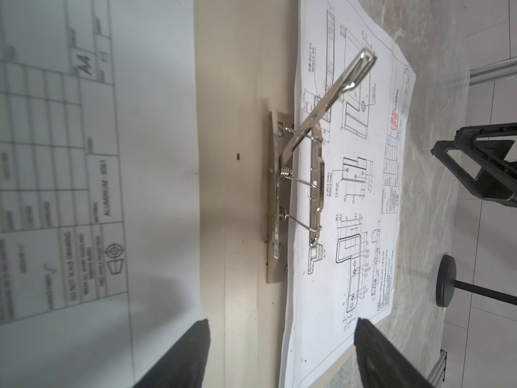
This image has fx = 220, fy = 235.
### Robot self-check: advance 140 mm in gripper direction; still short of the white line-drawn sheet @ x=342, y=286? Yes or no?
no

### How far must I translate sideways so my jaws align with the white line-drawn sheet @ x=342, y=286? No need to be exact.
right 56 mm

